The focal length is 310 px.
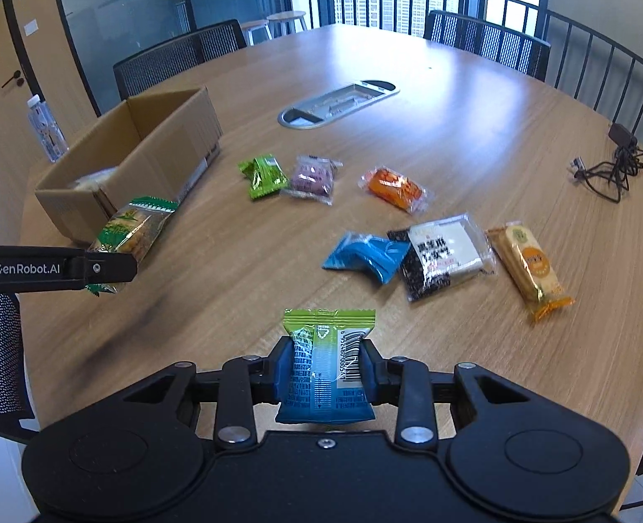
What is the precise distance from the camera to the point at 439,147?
382 millimetres

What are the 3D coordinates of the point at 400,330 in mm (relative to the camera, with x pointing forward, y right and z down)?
(232, 61, 53)

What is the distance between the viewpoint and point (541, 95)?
21.08 inches

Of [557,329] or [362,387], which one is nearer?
[362,387]

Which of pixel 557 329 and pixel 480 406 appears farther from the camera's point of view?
pixel 557 329

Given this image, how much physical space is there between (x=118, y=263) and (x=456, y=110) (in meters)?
0.526

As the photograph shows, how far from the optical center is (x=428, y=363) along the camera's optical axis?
214mm

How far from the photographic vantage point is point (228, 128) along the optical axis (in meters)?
0.453

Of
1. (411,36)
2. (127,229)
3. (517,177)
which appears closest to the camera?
(127,229)

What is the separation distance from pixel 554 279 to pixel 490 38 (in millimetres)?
999

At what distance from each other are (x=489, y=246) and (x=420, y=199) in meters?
0.087

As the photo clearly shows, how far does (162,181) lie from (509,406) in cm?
33.4

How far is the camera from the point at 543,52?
0.628 m

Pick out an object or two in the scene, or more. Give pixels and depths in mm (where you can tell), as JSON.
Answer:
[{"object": "round wooden table", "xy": [443, 119], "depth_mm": 432}, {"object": "green-and-blue snack pack", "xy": [324, 366], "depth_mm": 132}, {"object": "charger cable", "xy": [610, 169]}, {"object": "cable hatch", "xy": [339, 103]}, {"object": "box", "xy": [122, 169], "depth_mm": 236}]

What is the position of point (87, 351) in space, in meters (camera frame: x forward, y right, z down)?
(0.231, -0.227, 0.085)

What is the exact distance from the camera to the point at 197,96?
0.317m

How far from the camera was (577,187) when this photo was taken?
0.329 m

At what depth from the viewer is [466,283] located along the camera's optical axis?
9.96 inches
